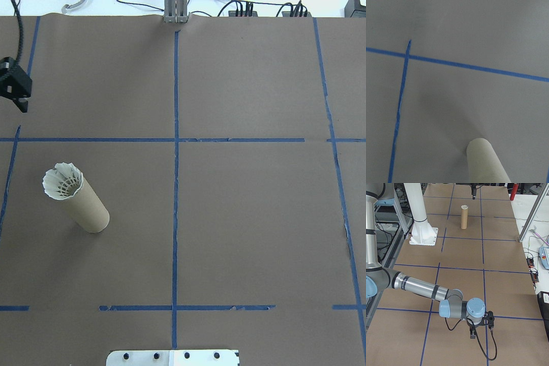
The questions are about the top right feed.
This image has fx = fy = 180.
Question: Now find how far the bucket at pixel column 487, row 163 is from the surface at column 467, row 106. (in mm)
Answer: Measured point to point, the surface at column 467, row 106 and the bucket at pixel column 487, row 163 are 165 millimeters apart.

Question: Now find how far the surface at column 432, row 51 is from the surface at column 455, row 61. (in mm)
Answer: Measured point to point, the surface at column 455, row 61 and the surface at column 432, row 51 are 61 millimeters apart.

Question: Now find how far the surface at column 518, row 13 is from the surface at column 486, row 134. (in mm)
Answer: Measured point to point, the surface at column 486, row 134 and the surface at column 518, row 13 are 308 millimeters apart.

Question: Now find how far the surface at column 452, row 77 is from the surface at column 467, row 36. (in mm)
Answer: Measured point to point, the surface at column 467, row 36 and the surface at column 452, row 77 are 107 millimeters apart.

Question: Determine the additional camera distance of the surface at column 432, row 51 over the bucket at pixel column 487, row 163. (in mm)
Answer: Compared with the bucket at pixel column 487, row 163, the surface at column 432, row 51 is farther from the lens by 135 millimeters.

